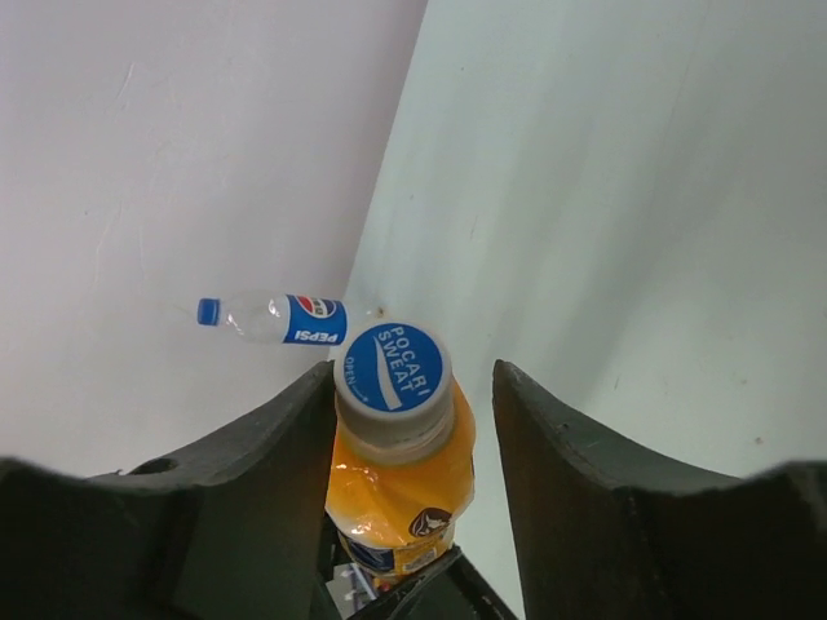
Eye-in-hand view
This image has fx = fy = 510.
Moving sideways, through which edge could the blue cap near 208,306 leave the frame after the shorter trip: left or right? left
With +z pointing forward from the camera, does the orange bottle near 401,487 have the greater z coordinate compared with the blue cap near 208,306? no
Turn the image a quarter turn counterclockwise. Which of the blue cap near 208,306 or the orange bottle near 401,487 would then be further left? the blue cap
Facing the camera, which way do I nudge the orange bottle near 401,487 so it gets nearer the blue cap near 208,306, my right or left? right
A robot must reject the incorrect claim about distance to the camera. Which does it reject: the blue cap near 208,306 is nearer or the orange bottle near 401,487 is nearer? the blue cap is nearer
